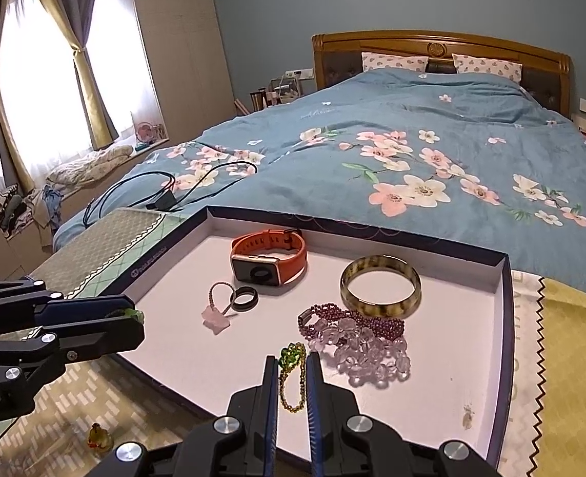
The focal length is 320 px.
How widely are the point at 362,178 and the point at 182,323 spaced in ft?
1.283

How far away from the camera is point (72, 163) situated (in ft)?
5.985

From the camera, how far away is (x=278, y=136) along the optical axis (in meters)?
1.028

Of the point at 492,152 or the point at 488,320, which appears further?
the point at 492,152

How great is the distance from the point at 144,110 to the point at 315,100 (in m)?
1.590

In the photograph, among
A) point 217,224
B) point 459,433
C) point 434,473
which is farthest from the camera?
point 217,224

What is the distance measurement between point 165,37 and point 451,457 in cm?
279.4

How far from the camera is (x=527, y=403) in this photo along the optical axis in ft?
0.426

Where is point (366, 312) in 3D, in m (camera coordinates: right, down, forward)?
(0.051, 0.050, 0.209)

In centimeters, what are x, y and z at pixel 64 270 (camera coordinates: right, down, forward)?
(-31.0, 3.1, 34.6)

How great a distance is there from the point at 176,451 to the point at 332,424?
0.142 feet

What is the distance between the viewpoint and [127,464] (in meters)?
0.053

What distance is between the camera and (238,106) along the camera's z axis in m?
2.776

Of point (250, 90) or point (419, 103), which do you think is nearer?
point (419, 103)

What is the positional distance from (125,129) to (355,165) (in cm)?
251.7

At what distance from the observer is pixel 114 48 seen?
194.2cm

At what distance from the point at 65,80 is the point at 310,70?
75.94 inches

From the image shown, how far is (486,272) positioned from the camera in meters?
0.212

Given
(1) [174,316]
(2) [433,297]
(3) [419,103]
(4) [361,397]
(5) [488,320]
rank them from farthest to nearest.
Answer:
(3) [419,103] > (1) [174,316] > (2) [433,297] > (5) [488,320] > (4) [361,397]

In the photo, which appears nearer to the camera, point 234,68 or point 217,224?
point 217,224

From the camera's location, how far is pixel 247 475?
2.30 inches

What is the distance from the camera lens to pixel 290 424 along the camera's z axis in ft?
0.500

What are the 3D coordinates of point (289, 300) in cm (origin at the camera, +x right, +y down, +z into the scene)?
(-0.3, 4.7, 23.7)
